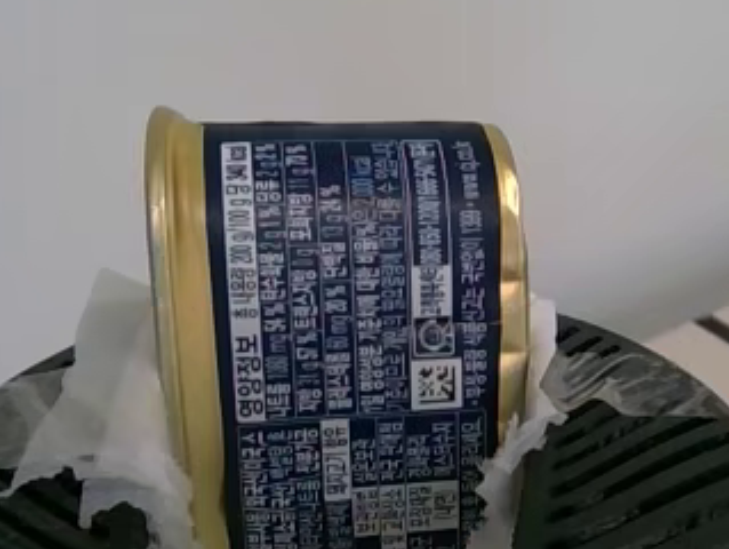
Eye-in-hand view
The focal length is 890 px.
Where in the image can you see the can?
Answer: (364, 422)
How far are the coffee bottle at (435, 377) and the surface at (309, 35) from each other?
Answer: I can't tell, because I don't see any coffee bottle.
